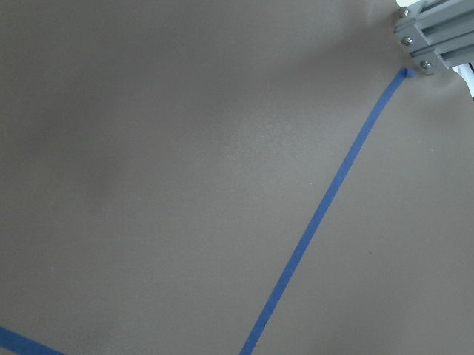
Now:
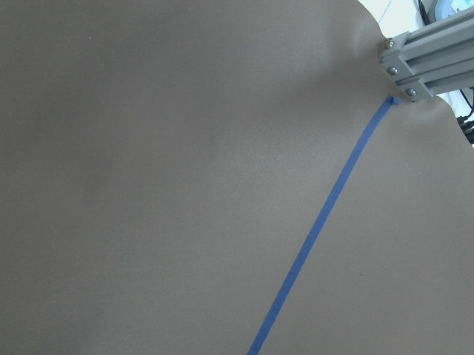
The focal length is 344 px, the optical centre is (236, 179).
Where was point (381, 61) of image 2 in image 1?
[395, 31]
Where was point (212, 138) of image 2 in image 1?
[218, 106]
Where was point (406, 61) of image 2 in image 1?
[422, 29]
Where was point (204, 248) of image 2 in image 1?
[209, 219]
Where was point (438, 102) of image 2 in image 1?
[453, 76]
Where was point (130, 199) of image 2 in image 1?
[134, 166]
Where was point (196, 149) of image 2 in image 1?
[202, 117]
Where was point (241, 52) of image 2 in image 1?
[249, 16]
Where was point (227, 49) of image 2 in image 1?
[235, 13]
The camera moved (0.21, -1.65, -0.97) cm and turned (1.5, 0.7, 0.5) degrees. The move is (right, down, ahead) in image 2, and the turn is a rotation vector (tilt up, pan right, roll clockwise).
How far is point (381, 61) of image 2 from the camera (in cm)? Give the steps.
In image 1: (395, 31)
Lens distortion: small
Corrected for the turn = (395, 31) rotated by (-1.5, -0.7, -0.5) degrees = (387, 41)
Parallax in y = 41 - 61 = -20 px
Pixels from centre = 41 - 179 = -138 px
Depth = (focal length · move down - pixels from centre · move ahead) / parallax = (344 · (-1.65) - (-138) · (-0.97)) / (-20) = (-567.6 - 133.86) / (-20) = -701.46 / (-20) = 35.1 cm
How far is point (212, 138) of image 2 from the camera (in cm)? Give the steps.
In image 1: (218, 106)
Lens distortion: small
Corrected for the turn = (218, 106) rotated by (-1.5, -0.7, -0.5) degrees = (213, 115)
Parallax in y = 115 - 138 = -23 px
Pixels from centre = 115 - 179 = -64 px
Depth = (focal length · move down - pixels from centre · move ahead) / parallax = (344 · (-1.65) - (-64) · (-0.97)) / (-23) = (-567.6 - 62.08) / (-23) = -629.68 / (-23) = 27.4 cm
